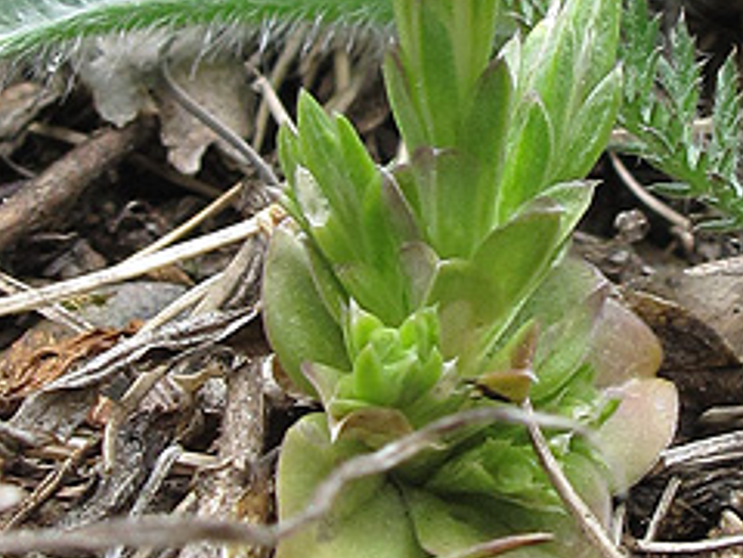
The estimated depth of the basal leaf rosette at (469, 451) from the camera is 3.5 in.
